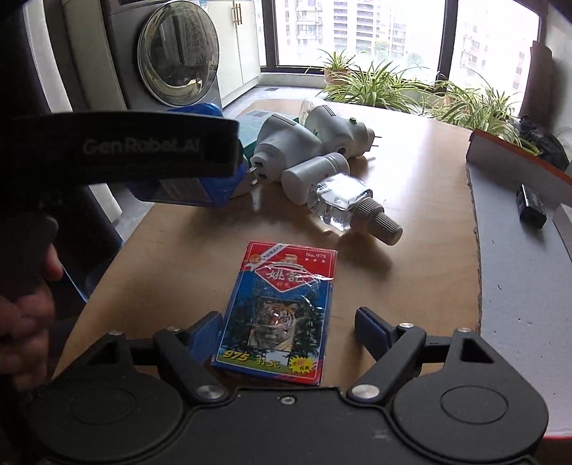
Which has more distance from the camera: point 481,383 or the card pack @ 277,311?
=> card pack @ 277,311
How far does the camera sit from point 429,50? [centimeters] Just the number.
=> 120
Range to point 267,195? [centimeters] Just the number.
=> 24
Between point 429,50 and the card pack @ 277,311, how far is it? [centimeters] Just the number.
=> 195
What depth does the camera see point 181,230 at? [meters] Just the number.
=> 0.22
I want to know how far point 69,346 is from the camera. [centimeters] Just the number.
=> 15
